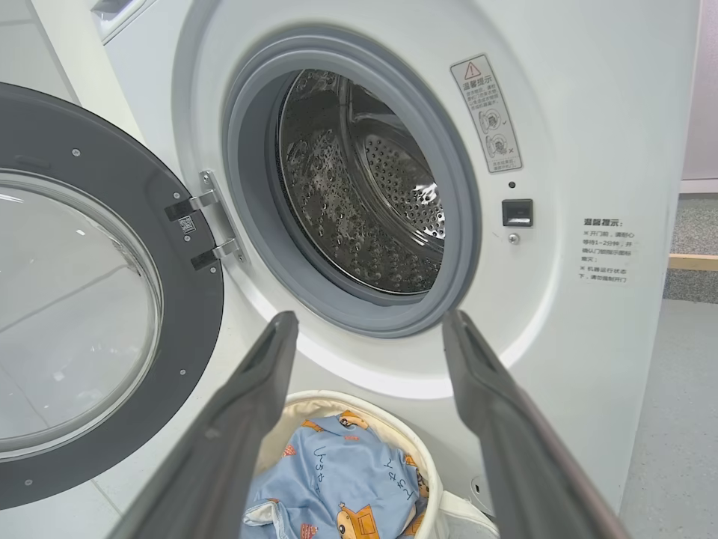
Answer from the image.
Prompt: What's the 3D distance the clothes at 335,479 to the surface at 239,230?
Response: 35.6 cm

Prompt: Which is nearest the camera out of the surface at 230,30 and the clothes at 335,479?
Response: The surface at 230,30

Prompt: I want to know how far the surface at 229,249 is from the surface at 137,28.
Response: 28.9 cm

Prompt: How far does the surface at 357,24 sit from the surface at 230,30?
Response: 15.1 cm

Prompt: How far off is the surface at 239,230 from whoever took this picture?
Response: 54.1 cm

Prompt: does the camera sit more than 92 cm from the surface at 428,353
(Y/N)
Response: N

